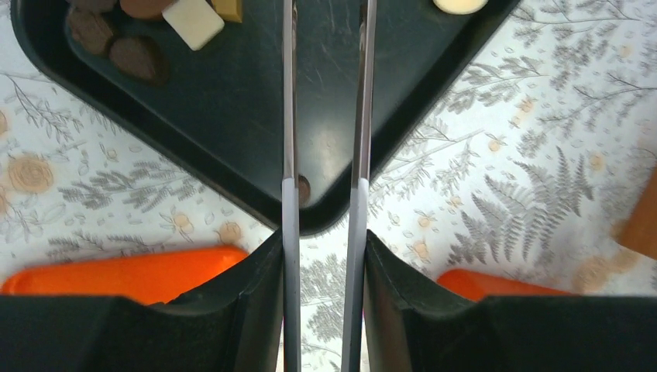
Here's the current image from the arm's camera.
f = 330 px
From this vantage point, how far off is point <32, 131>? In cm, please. 22.6 cm
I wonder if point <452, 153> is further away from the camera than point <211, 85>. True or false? true
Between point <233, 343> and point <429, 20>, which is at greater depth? point <429, 20>
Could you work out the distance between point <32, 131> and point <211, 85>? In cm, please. 12.4 cm
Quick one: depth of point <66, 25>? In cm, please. 20.9 cm
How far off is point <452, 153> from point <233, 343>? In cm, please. 25.9 cm
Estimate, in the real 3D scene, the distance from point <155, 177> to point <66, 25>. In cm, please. 10.9 cm
